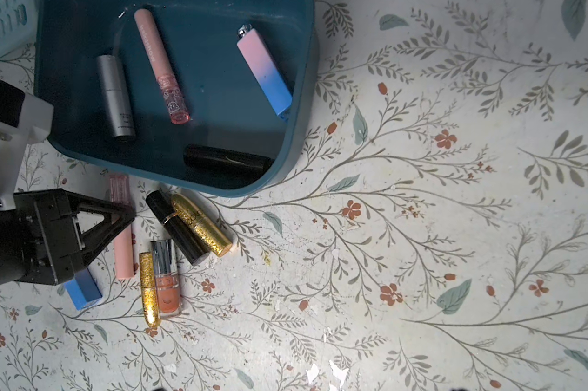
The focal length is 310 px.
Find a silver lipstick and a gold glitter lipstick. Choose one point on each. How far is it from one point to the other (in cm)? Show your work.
Silver lipstick: at (116, 97), depth ≈ 30.0 cm
Gold glitter lipstick: at (203, 225), depth ≈ 29.6 cm
Difference in the image plane ≈ 14.3 cm
Depth difference = 30.0 − 29.6 = 0.4 cm
Total distance = √(difference in the image plane² + depth difference²) = √(14.3² + 0.4²) = 14.3 cm
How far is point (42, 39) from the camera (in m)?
0.261
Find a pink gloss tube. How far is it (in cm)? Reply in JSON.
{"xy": [161, 66], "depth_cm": 28.8}
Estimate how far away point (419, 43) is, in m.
0.249
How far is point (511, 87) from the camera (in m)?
0.234
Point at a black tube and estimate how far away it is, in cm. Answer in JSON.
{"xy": [224, 157], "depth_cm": 27.8}
